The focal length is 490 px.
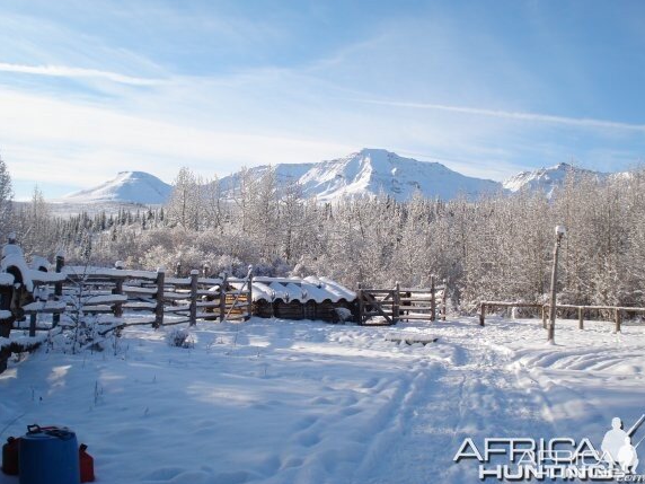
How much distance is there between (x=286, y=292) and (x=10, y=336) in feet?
45.3

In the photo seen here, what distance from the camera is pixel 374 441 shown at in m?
4.94

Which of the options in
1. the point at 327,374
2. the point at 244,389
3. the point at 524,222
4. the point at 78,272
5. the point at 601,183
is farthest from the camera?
the point at 601,183

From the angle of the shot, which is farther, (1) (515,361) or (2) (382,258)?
(2) (382,258)

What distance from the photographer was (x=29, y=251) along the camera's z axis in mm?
41862

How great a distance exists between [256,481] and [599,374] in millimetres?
8263

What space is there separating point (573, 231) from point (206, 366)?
36925mm

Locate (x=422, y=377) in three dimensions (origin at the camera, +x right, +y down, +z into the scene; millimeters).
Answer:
(1715, 2326, 8537)

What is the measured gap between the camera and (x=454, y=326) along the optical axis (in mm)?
20919

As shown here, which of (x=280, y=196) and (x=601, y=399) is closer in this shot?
(x=601, y=399)

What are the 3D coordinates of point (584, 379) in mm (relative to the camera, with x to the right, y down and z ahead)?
(4680, 2456, 8881)

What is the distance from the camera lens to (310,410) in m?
5.90

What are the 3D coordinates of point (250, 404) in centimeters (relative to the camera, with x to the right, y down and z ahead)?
(-85, 193, 591)

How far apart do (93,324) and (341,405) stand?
507 centimetres

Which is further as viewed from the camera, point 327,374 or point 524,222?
point 524,222

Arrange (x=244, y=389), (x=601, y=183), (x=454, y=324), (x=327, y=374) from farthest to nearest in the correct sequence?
(x=601, y=183) > (x=454, y=324) > (x=327, y=374) > (x=244, y=389)

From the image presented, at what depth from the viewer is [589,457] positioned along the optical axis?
4.95 metres

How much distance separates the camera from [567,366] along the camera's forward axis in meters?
10.9

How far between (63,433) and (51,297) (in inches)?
277

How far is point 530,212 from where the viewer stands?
44503mm

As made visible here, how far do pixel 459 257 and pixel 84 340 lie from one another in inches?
2052

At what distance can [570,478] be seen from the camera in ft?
14.6

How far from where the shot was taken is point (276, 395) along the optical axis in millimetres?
6438
